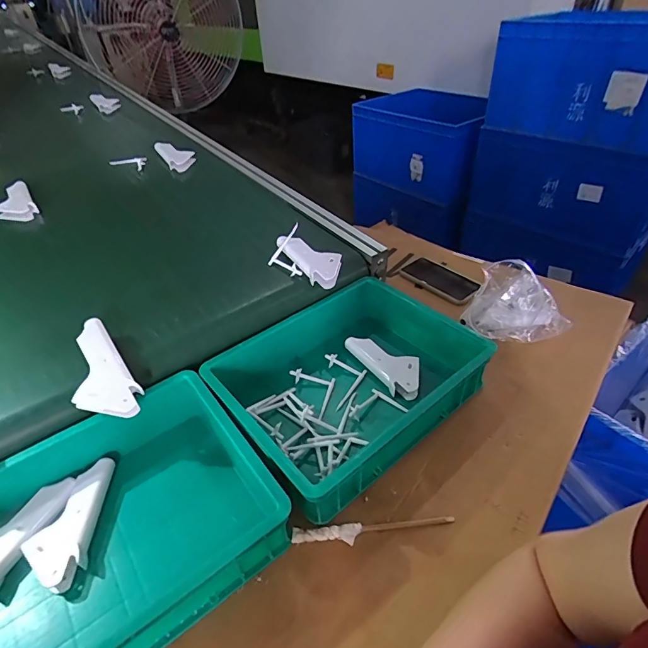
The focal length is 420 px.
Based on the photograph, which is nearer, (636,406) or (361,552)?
(361,552)

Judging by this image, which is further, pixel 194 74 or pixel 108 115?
pixel 194 74

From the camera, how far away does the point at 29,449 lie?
49.0 cm

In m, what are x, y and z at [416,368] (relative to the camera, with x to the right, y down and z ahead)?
(0.141, 0.068, 0.637)

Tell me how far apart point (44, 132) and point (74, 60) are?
32.2 cm

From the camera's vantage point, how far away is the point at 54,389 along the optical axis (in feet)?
1.737

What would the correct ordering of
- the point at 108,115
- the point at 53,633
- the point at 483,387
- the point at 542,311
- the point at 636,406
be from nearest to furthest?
1. the point at 53,633
2. the point at 483,387
3. the point at 542,311
4. the point at 636,406
5. the point at 108,115

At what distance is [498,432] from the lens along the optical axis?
1.858 feet

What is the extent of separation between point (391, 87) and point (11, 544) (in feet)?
9.074

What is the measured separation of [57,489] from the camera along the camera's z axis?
51.0 centimetres

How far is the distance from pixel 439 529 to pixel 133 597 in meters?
0.337

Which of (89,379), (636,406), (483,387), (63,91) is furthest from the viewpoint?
(63,91)

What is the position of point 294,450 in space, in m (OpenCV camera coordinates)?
(-0.038, 0.165, 0.546)

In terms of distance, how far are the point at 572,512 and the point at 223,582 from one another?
60.8 centimetres

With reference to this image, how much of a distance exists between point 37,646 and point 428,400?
48.0cm

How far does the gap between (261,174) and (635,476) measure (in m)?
0.890

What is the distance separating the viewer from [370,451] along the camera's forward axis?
0.475 meters

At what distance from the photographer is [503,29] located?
143.3cm

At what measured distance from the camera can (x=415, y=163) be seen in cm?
205.1

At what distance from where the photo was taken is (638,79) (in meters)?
1.369

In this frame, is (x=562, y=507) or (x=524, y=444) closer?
(x=524, y=444)

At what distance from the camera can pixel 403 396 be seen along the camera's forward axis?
2.040 ft

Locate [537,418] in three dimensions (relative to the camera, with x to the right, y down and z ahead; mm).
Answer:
(303, 135, 594)
